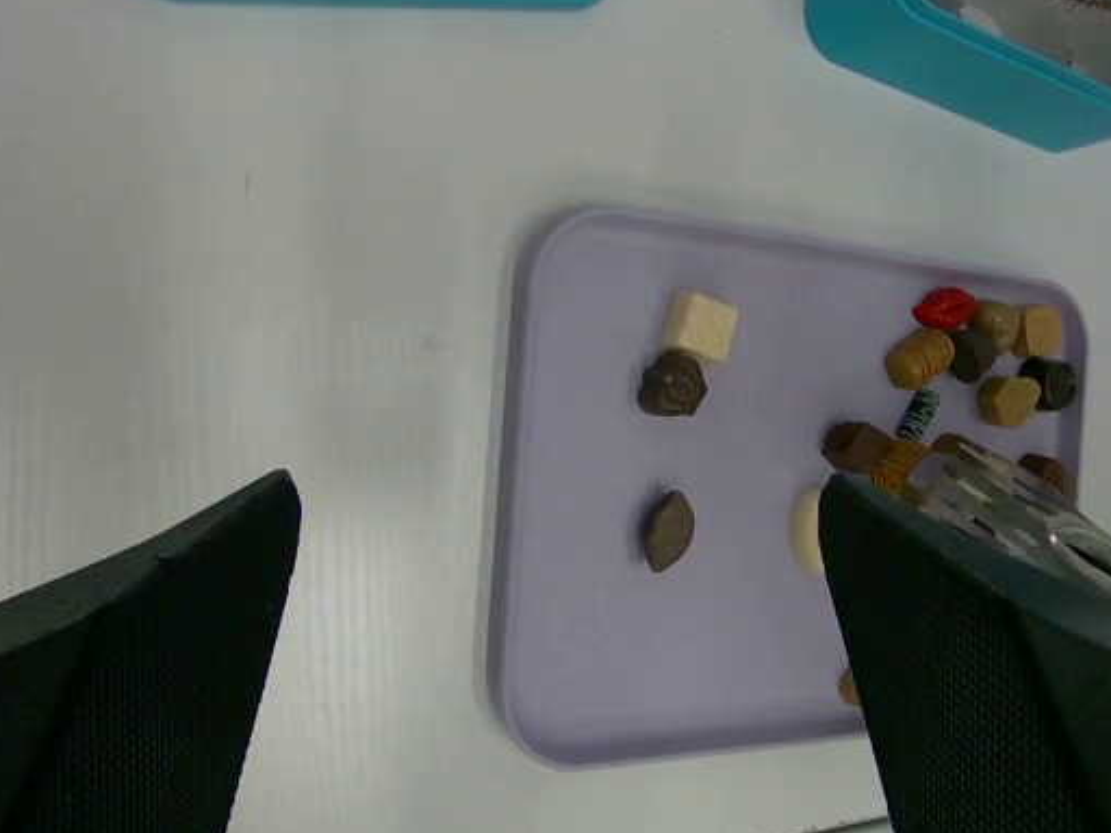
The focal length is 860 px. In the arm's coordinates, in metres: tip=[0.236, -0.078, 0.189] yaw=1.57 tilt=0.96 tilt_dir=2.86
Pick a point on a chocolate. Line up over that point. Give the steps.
Chocolate: at (673, 389)
Where the gripper would land: (383, 456)
Gap right in the picture: about 0.110 m
Gap up in the picture: about 0.025 m
Picture right, in the arm's axes = (cos(yaw), sin(yaw)) = (cos(1.57), sin(1.57)) = (0.001, 1.000)
Picture up, in the arm's axes = (-sin(yaw), cos(yaw)) = (-1.000, 0.001)
Move = gap right * picture right + gap up * picture up = 0.110 * (0.001, 1.000) + 0.025 * (-1.000, 0.001) = (-0.025, 0.110) m
New position = tip + move = (0.236, -0.078) + (-0.025, 0.110) = (0.211, 0.032) m
Length of the move = sqrt((-0.025)^2 + 0.110^2) = 0.113 m
Lined up to begin with (within 0.02 m)? 0.113 >= 0.02, so no
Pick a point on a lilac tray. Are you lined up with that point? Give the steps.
Lilac tray: at (626, 662)
Where the gripper would land: (383, 456)
Gap right in the picture: about 0.099 m
Gap up in the picture: about -0.086 m
Picture right, in the arm's axes = (cos(yaw), sin(yaw)) = (cos(1.57), sin(1.57)) = (0.001, 1.000)
Picture up, in the arm's axes = (-sin(yaw), cos(yaw)) = (-1.000, 0.001)
Move = gap right * picture right + gap up * picture up = 0.099 * (0.001, 1.000) + (-0.086) * (-1.000, 0.001) = (0.086, 0.099) m
New position = tip + move = (0.236, -0.078) + (0.086, 0.099) = (0.322, 0.021) m
Length of the move = sqrt(0.086^2 + 0.099^2) = 0.131 m
Lined up (within 0.02 m)? 0.131 >= 0.02, so no
